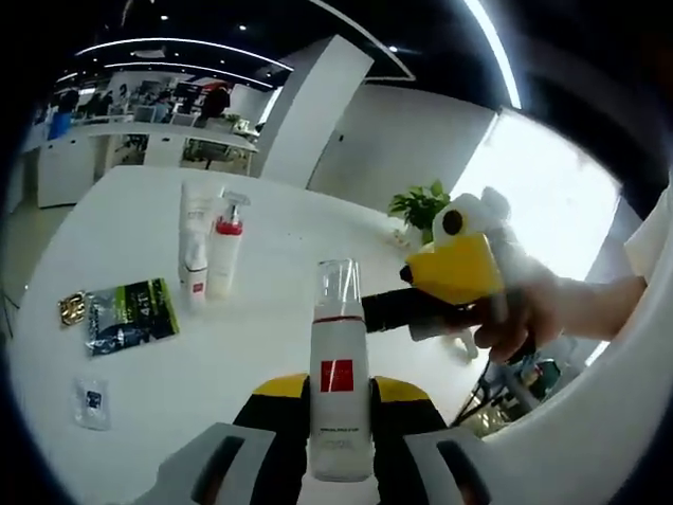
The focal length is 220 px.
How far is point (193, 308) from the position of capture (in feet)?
0.923

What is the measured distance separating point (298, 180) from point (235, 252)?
2812mm

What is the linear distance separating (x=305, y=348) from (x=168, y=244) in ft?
1.139

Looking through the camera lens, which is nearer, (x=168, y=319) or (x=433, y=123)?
(x=168, y=319)

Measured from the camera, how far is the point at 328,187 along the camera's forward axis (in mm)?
3503

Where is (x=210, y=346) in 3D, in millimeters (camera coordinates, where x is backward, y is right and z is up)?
(-245, -171, -121)

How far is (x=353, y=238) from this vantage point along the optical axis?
0.846m

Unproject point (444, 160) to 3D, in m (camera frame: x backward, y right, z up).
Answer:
(-2.284, 1.268, 1.128)

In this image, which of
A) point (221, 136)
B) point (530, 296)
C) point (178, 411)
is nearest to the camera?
point (530, 296)

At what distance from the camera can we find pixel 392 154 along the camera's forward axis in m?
2.765

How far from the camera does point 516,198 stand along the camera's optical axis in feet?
5.687

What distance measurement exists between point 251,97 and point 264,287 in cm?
651.2

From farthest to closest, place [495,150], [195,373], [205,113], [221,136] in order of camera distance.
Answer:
[205,113] > [221,136] > [495,150] > [195,373]

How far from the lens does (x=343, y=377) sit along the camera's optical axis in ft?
0.287

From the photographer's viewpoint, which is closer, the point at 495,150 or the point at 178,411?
the point at 178,411

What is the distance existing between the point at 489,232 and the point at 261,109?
21.805 ft

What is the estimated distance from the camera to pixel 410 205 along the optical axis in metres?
1.020

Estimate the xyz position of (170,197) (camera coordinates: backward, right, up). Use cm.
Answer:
(-52.1, -49.3, 17.8)

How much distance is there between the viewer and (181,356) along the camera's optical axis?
210 mm

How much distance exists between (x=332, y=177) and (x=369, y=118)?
1.149 metres

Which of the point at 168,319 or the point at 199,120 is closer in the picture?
the point at 168,319

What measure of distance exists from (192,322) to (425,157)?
2.852m

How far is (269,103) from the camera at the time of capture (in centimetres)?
500.5
